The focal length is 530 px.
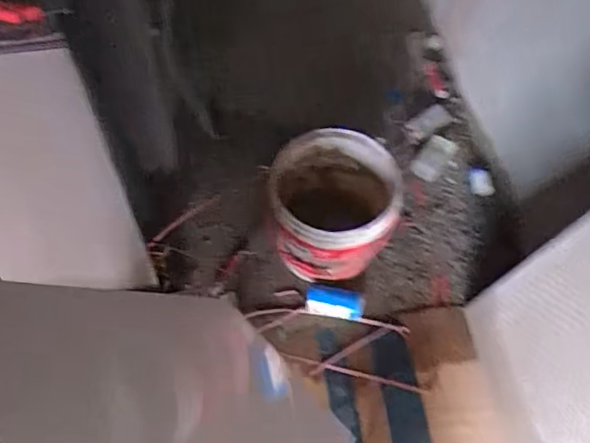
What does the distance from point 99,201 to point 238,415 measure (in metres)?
0.742

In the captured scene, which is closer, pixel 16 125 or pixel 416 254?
pixel 16 125

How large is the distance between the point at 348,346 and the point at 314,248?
300 millimetres

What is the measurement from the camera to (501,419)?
4.475ft

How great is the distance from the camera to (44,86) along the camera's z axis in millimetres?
955

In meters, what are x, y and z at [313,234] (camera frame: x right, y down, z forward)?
(0.047, 0.034, 1.393)

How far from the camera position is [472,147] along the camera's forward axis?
216.4cm

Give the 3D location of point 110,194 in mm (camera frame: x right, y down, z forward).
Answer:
(-402, -58, 1125)

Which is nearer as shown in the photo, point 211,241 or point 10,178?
point 10,178

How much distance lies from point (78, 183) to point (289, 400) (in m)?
0.826

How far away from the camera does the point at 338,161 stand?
1623 millimetres

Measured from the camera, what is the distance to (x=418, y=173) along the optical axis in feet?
6.381

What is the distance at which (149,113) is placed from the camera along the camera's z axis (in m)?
1.560

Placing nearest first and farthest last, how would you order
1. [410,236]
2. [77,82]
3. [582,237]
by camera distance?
[77,82], [582,237], [410,236]

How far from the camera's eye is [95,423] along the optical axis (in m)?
1.500

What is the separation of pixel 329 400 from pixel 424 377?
26.5 cm

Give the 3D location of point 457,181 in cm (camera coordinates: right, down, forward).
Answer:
(57.1, -14.2, 189.5)

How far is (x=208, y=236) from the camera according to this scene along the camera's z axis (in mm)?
1783

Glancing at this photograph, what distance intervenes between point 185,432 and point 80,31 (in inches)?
43.52

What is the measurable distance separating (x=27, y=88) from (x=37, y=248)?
380 millimetres

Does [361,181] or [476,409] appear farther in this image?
[361,181]

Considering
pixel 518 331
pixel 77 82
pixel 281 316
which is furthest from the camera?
pixel 281 316

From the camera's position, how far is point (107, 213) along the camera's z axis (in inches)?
44.98
